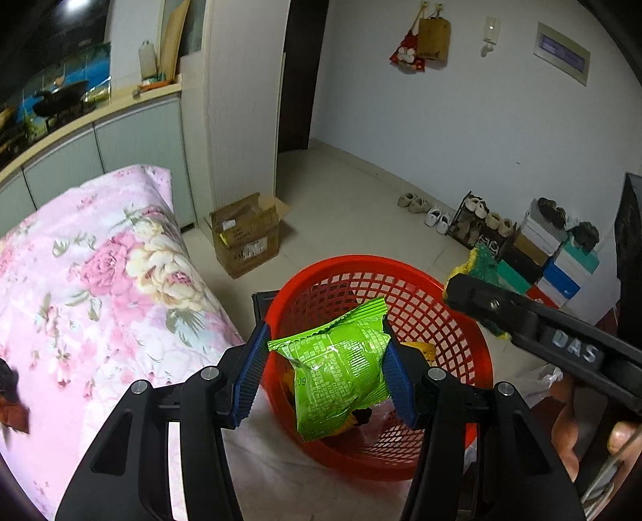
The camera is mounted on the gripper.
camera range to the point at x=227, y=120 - 0.7 m
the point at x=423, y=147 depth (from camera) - 1.5 m
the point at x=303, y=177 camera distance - 1.7 m
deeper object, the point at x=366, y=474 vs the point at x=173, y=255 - the point at x=173, y=255
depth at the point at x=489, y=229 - 1.3 m
